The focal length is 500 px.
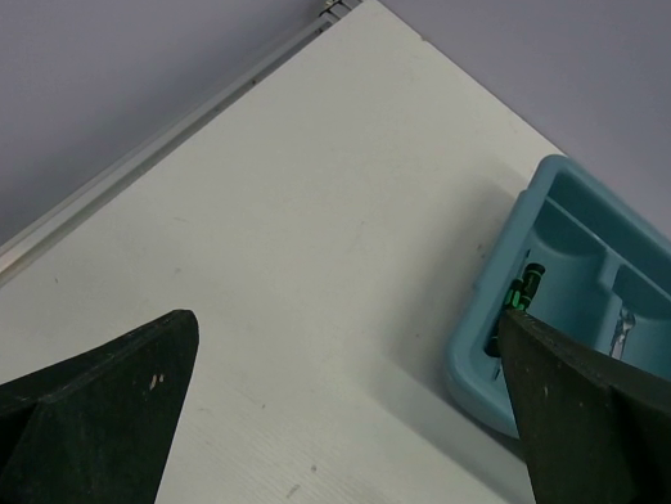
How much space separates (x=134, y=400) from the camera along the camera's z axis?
11.2 centimetres

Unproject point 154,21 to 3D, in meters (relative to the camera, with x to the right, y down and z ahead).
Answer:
(-0.145, -0.186, 0.416)

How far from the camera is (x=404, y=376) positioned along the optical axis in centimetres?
44.6

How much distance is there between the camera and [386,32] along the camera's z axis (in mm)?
655

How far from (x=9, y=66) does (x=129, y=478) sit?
31.7 centimetres

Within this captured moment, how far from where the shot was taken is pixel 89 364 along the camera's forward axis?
0.102 metres

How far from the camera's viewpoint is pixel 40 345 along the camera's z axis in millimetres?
367

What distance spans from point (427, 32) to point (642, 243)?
15.12 inches

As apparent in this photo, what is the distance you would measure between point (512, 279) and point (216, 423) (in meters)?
0.335

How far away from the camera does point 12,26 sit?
310mm

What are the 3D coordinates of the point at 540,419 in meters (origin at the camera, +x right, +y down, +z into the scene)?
(0.047, 0.039, 0.112)

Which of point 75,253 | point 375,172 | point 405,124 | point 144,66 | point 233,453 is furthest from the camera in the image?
point 405,124

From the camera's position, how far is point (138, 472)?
11.3 cm

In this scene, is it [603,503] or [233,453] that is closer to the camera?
[603,503]

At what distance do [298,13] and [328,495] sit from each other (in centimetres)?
55.5

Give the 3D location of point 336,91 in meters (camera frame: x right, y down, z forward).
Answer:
(0.001, -0.182, 0.577)

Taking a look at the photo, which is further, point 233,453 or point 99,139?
point 99,139

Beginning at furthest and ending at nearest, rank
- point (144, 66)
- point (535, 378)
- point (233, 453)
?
1. point (144, 66)
2. point (233, 453)
3. point (535, 378)

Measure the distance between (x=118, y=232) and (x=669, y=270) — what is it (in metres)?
0.550

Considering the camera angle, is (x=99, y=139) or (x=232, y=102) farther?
(x=232, y=102)

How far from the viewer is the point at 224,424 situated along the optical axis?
0.381 meters

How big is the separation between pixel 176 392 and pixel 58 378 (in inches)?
1.80

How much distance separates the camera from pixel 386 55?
635 millimetres
